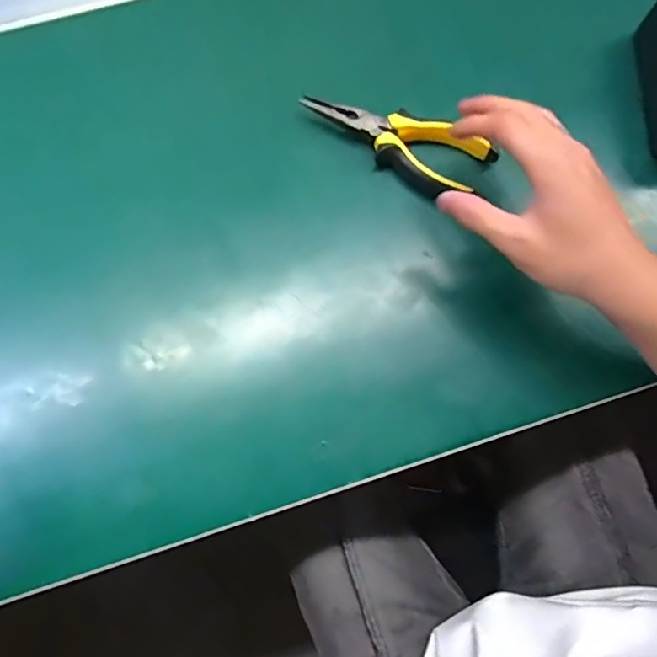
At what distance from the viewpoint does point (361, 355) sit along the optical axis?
1.223ft

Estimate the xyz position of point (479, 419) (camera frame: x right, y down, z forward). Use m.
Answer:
(0.105, 0.063, 0.356)

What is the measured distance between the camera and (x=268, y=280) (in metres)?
0.388

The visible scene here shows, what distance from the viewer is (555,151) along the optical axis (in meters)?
0.302

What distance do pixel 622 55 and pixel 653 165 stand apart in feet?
0.336

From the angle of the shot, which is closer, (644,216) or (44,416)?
(44,416)

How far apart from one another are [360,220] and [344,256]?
3.3cm

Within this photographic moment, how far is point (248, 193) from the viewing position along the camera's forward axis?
0.405 metres

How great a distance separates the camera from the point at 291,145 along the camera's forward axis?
1.328ft

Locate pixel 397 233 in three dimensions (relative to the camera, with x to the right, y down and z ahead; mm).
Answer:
(54, -73, 396)

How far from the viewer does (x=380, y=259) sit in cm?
39.1

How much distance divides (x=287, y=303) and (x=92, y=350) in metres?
0.146

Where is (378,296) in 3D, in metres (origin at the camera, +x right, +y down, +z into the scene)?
(0.037, -0.024, 0.383)

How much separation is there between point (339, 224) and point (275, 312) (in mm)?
86

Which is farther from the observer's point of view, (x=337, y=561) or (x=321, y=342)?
(x=337, y=561)

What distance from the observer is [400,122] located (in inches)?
15.96

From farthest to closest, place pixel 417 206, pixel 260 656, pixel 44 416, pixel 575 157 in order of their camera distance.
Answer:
pixel 260 656 > pixel 417 206 > pixel 44 416 > pixel 575 157

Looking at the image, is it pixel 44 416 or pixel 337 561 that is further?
pixel 337 561

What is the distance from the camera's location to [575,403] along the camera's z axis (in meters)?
0.356

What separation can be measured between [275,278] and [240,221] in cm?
5.6

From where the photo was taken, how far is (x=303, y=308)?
382 millimetres

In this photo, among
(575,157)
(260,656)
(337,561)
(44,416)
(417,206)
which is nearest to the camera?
(575,157)

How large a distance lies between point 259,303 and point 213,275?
4.4 centimetres
